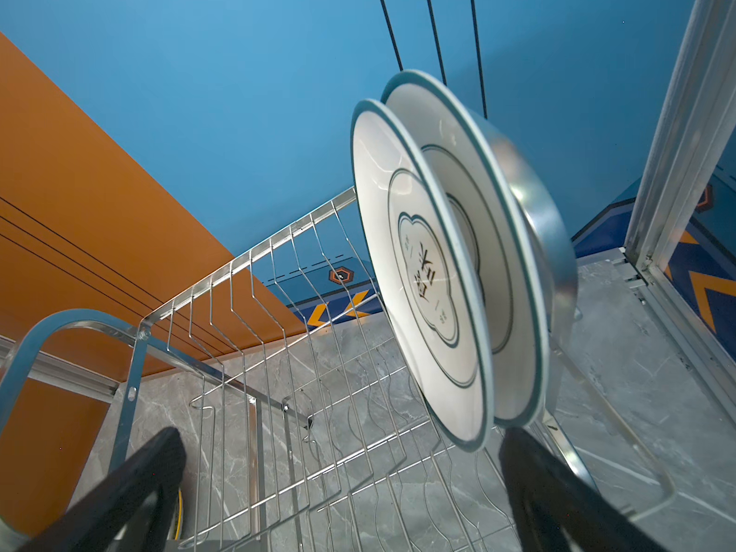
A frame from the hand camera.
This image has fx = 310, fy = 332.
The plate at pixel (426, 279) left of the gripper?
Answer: No
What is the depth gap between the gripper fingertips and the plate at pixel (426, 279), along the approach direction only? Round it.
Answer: 9 cm
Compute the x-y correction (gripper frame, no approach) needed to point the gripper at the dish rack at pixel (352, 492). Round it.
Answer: Right 1 cm; down 37 cm
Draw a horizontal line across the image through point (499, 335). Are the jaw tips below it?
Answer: Yes
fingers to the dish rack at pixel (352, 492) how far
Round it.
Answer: 42 cm
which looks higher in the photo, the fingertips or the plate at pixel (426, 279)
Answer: The plate at pixel (426, 279)
